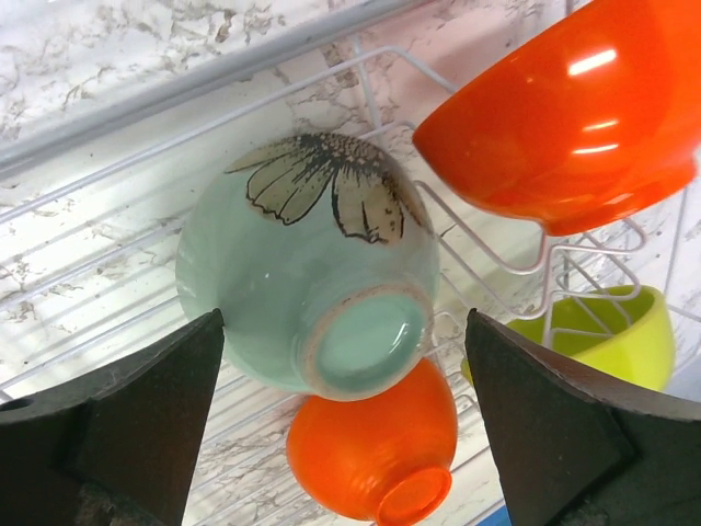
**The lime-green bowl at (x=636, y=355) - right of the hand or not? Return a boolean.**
True

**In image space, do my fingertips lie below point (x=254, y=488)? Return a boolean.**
False

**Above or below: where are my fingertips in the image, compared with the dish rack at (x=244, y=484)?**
Above

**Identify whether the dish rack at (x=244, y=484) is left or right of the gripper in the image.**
Left

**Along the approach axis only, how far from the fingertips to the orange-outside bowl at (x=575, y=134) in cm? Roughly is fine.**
3 cm

